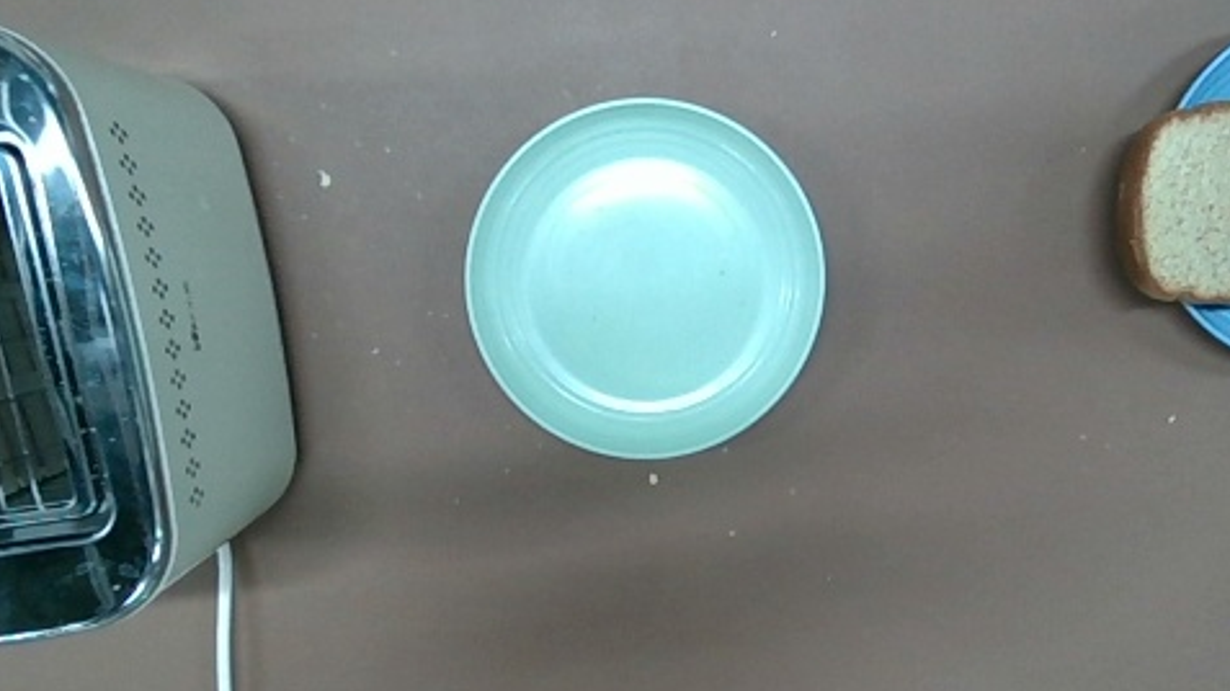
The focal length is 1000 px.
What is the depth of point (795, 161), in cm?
56.8
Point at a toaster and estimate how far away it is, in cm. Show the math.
Location: (55, 202)
Edge pixels: (61, 50), (61, 632)
Size in the image = 632 - 50 = 582 px
True size ≈ 23.7 cm
Depth = focal length × true size / size in the image = 1000 × 23.7 / 582 = 40.7 cm
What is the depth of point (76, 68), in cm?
40.2
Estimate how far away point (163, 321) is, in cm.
42.3
